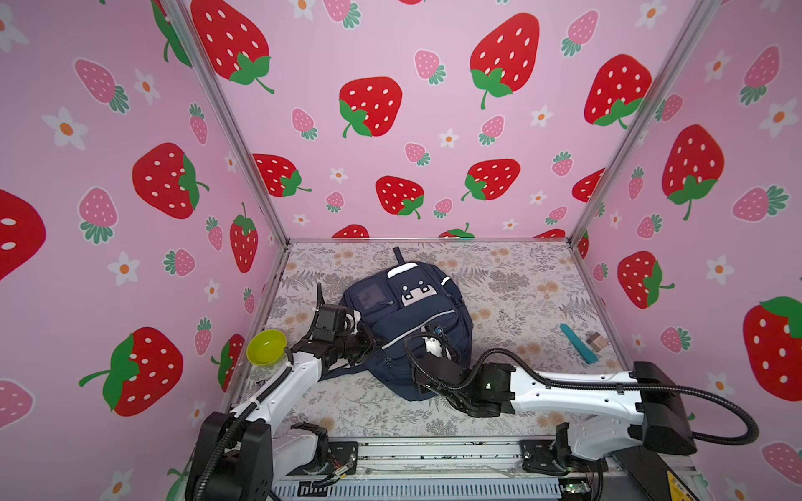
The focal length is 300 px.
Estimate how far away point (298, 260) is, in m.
1.184
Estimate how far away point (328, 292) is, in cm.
108.7
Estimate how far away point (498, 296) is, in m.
1.073
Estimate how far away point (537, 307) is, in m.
1.045
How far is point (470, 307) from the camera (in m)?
1.049
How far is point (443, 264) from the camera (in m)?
1.162
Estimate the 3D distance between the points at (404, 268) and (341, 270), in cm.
24.9
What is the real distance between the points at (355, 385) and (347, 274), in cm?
41.5
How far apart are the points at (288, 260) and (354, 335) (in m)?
0.563
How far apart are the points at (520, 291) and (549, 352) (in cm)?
23.5
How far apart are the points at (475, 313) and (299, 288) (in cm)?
62.8
